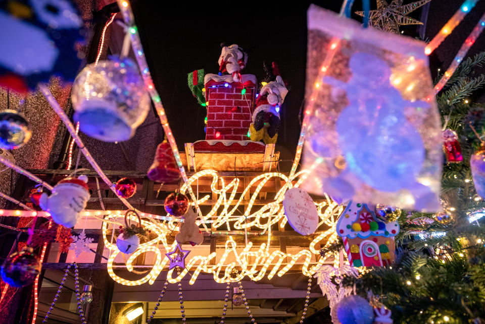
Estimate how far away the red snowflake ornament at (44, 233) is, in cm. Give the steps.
Endpoints: (30, 246), (57, 224)
True size ≈ 34.8 cm
Size in the image = √((57 - 30)² + (246 - 224)²) = 35 px
Focal length ≈ 300 px
Depth = focal length × true size / size in the image = 300 × 34.8 / 35 = 298.3 cm
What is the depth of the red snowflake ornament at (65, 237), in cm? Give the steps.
Endpoints: (66, 227), (61, 252)
True size ≈ 24.7 cm
Size in the image = √((66 - 61)² + (252 - 227)²) = 25 px
Depth = focal length × true size / size in the image = 300 × 24.7 / 25 = 296.4 cm
